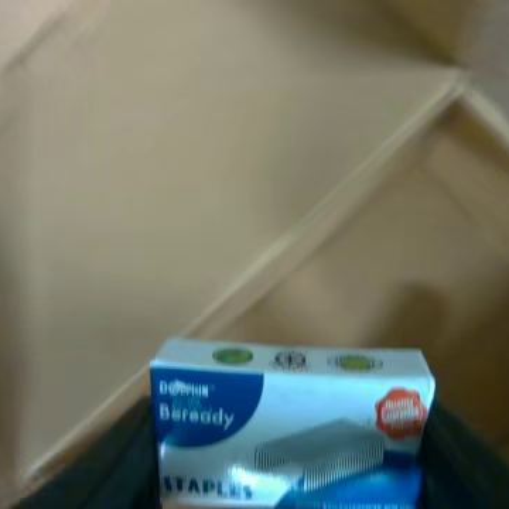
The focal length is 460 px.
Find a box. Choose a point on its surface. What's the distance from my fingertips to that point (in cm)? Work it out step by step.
Where the fingertips would meet: at (287, 418), depth ≈ 9.5 cm
Box: at (289, 423), depth ≈ 8.1 cm
Forward = object depth − fingertip depth = 8.1 − 9.5 = -1.4 cm
Right of the fingertips ≈ 0.0 cm
Down from the fingertips ≈ -0.4 cm
Distance = √(forward² + right² + down²) = √((-1.4)² + 0.0² + (-0.4)²) = 1.5 cm
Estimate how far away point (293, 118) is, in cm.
14.0
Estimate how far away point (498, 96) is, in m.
0.218
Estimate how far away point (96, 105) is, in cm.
16.5
